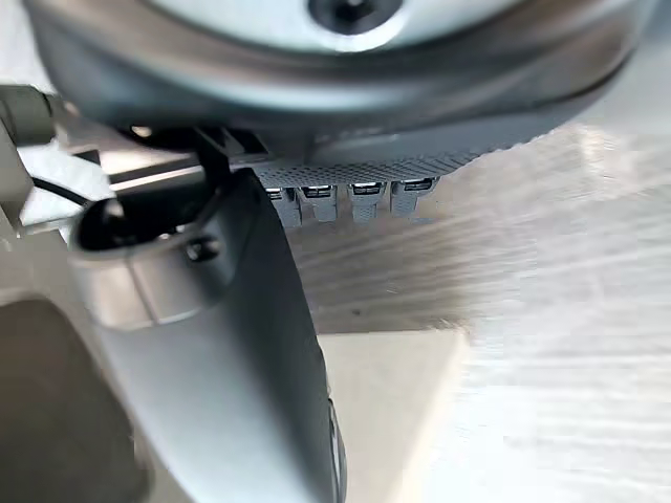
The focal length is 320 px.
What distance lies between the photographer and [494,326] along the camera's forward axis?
612mm

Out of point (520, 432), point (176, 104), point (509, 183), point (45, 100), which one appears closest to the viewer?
point (176, 104)

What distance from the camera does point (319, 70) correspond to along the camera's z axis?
0.156 feet

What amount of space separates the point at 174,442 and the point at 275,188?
0.204ft

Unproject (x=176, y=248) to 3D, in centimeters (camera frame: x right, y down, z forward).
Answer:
(-2.5, -0.1, 4.7)

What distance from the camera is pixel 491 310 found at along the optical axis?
1.983 ft

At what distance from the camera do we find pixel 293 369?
6.8 centimetres

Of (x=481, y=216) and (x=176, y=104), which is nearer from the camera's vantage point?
(x=176, y=104)

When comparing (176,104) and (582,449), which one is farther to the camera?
(582,449)

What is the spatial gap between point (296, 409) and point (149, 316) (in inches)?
1.42

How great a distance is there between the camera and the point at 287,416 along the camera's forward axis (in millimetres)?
65

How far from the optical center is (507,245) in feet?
1.81

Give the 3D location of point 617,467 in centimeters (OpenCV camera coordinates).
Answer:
(52.2, 40.0, 59.2)

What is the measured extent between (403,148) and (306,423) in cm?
6.4

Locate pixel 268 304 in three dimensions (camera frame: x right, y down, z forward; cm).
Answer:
(-1.4, 0.9, 6.2)

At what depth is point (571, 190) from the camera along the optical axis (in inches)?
18.99

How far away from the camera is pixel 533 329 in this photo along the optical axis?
58.3 cm

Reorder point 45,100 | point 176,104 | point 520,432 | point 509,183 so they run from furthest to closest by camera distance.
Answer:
point 520,432, point 509,183, point 45,100, point 176,104

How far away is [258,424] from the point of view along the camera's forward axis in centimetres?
6.0

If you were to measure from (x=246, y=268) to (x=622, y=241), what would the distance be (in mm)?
606

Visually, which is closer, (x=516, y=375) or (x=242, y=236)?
(x=242, y=236)

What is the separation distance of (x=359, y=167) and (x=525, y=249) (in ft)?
1.83

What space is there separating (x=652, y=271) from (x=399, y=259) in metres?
0.39
